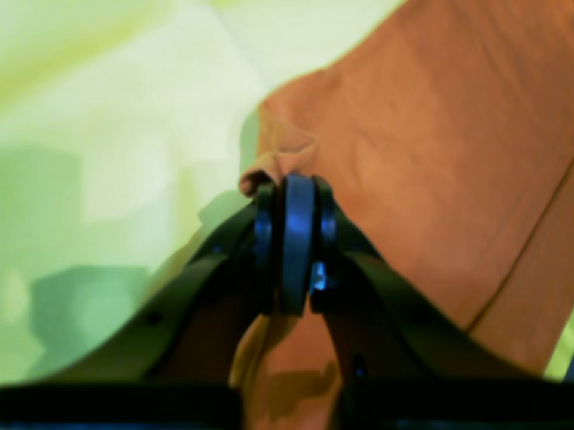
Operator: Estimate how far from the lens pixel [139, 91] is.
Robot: 6.0in.
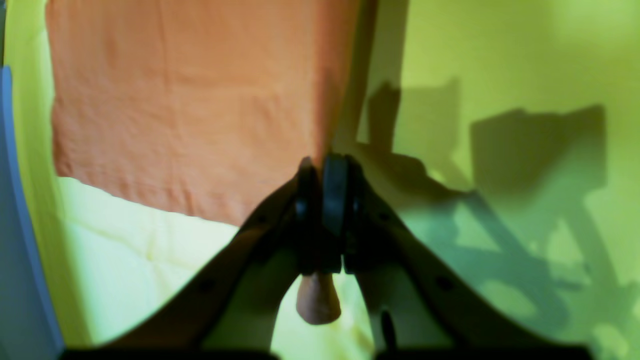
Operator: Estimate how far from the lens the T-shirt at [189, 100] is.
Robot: 7.4in.
